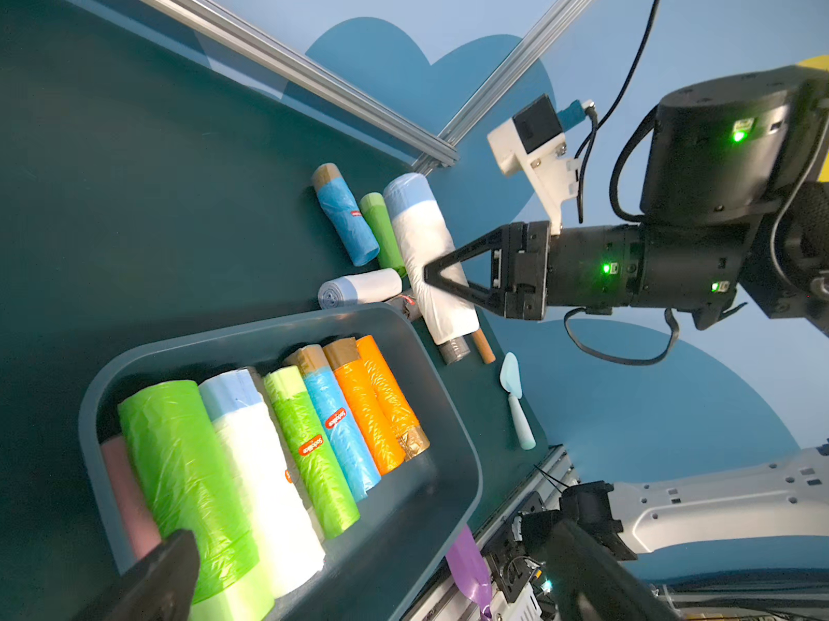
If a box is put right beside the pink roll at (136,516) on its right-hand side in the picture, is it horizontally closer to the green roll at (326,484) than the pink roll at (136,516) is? yes
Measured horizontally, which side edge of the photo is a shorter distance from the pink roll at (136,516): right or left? left
